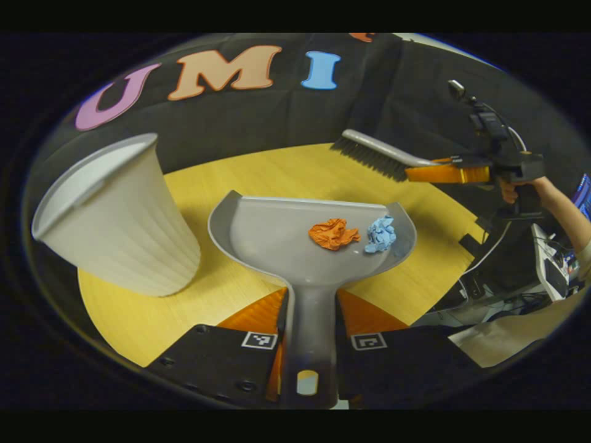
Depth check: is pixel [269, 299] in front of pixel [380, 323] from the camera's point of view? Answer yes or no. no
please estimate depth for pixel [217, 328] 0.073 m
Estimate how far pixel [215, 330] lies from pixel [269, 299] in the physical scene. 0.048 m
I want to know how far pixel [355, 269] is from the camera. 0.166 m
